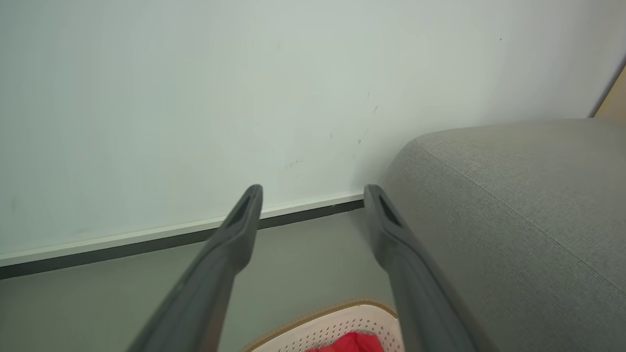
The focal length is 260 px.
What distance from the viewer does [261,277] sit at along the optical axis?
0.625 meters

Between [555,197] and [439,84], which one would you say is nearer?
[555,197]

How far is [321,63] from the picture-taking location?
581mm

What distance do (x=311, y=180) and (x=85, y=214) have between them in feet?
1.809

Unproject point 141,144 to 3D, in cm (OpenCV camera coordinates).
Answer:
(-36.0, -6.6, 53.1)

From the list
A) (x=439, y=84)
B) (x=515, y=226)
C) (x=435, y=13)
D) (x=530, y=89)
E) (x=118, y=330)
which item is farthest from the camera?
(x=530, y=89)

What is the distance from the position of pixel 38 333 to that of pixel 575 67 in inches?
68.77

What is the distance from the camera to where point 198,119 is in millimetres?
548

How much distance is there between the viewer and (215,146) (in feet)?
1.941

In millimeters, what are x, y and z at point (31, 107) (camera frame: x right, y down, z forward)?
(-501, -124, 430)

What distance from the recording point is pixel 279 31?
517 mm

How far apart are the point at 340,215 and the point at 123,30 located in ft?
2.308

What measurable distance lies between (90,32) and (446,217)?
719mm

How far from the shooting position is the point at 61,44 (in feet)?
1.329

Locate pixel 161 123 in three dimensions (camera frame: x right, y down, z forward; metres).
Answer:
(-0.313, -0.110, 0.525)

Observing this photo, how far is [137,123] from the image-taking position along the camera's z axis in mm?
509

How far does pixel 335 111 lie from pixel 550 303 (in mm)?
547

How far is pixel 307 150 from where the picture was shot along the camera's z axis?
68.7 cm

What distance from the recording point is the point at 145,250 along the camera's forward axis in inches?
25.43

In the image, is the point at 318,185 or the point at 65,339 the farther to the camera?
the point at 318,185

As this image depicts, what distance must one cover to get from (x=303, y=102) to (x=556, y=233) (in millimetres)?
529

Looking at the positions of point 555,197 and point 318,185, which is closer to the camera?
point 555,197

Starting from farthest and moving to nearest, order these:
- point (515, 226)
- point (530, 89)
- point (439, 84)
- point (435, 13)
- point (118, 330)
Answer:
point (530, 89)
point (439, 84)
point (435, 13)
point (118, 330)
point (515, 226)
